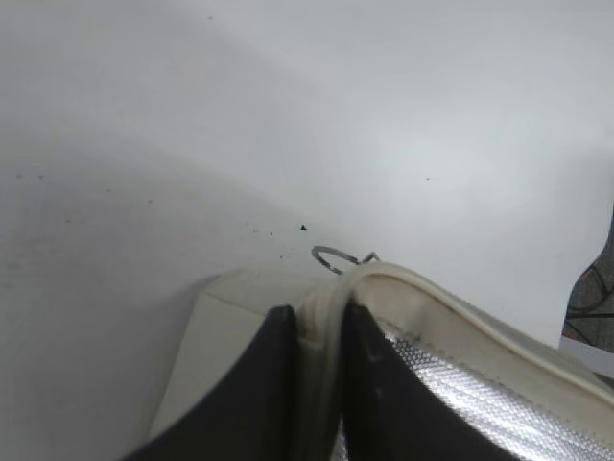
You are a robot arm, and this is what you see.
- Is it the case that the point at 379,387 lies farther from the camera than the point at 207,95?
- No
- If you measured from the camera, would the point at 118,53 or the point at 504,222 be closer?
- The point at 118,53
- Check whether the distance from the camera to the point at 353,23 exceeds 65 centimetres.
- No
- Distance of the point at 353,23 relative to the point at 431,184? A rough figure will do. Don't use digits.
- Twelve centimetres
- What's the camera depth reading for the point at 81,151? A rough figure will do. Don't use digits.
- Twenty-four centimetres
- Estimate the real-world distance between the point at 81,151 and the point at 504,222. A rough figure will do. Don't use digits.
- Twenty-seven centimetres
